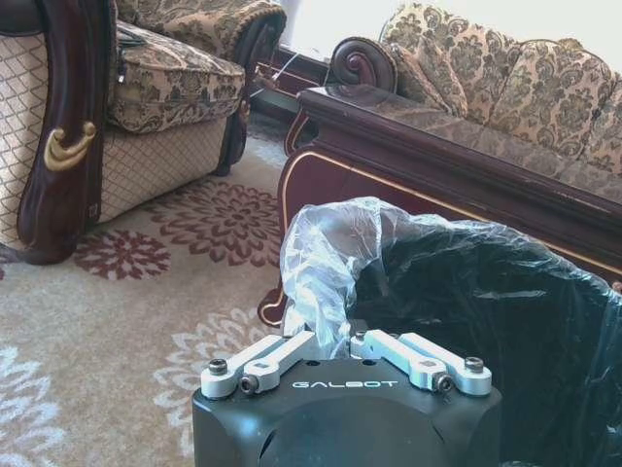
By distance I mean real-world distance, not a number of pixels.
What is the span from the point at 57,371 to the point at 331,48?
7.911 ft

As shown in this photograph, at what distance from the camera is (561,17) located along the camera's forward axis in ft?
7.080

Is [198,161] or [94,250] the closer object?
[94,250]

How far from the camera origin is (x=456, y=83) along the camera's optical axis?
5.828 feet

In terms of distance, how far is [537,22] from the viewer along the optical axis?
2193mm

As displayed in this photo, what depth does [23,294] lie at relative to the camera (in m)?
0.723

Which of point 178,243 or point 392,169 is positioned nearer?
point 392,169

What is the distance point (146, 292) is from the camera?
2.731ft

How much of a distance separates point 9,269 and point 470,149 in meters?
0.897

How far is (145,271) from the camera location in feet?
2.912

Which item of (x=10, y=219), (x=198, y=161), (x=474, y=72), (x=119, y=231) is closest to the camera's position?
(x=10, y=219)

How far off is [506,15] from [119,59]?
7.592 feet

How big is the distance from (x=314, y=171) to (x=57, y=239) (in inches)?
21.66

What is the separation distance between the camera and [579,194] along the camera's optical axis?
0.584 metres

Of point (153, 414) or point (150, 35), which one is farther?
point (150, 35)

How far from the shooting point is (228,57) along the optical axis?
1.221 m

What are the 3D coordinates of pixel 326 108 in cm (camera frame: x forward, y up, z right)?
(62.2, 21.4, 2.2)

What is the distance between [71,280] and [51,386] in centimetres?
26.6

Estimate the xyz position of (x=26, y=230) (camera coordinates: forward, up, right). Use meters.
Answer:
(0.719, 0.019, -0.541)

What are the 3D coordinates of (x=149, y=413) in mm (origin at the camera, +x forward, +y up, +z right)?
(602, -274, -258)

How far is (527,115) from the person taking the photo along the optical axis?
2087 mm

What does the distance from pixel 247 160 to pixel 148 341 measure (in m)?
1.199

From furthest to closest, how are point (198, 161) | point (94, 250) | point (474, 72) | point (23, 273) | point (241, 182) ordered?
point (474, 72), point (241, 182), point (198, 161), point (94, 250), point (23, 273)
